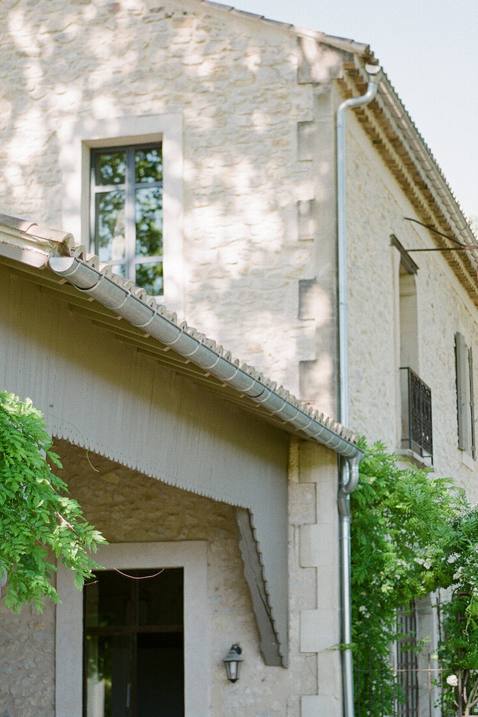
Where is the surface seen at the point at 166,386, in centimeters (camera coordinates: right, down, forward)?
(-43, 16, 732)

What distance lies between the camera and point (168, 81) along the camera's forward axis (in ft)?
35.2

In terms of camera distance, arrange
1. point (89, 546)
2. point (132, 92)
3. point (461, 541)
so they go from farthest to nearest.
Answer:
point (132, 92) → point (461, 541) → point (89, 546)

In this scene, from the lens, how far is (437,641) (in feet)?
43.4

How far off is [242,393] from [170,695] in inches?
152

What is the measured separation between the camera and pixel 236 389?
24.1 ft

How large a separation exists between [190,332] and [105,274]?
1.09 meters

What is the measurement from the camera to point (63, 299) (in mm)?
6061

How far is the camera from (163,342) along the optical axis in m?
6.19

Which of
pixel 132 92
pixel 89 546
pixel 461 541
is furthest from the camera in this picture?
pixel 132 92

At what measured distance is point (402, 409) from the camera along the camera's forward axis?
486 inches

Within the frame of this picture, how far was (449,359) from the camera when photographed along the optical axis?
14.9 metres

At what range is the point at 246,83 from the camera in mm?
10505

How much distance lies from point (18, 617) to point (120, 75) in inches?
186

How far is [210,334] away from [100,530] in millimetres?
1844

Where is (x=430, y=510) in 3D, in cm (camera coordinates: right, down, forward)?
(151, 120, 965)

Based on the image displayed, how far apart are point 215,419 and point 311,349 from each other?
6.54 feet

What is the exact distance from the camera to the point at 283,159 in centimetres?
1029

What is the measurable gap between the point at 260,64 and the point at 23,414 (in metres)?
6.10

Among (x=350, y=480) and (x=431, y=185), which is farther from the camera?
(x=431, y=185)

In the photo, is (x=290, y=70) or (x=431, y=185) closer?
(x=290, y=70)

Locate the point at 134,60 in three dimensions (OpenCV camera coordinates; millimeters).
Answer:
(-909, -2587, 10882)

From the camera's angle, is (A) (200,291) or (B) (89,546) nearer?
(B) (89,546)
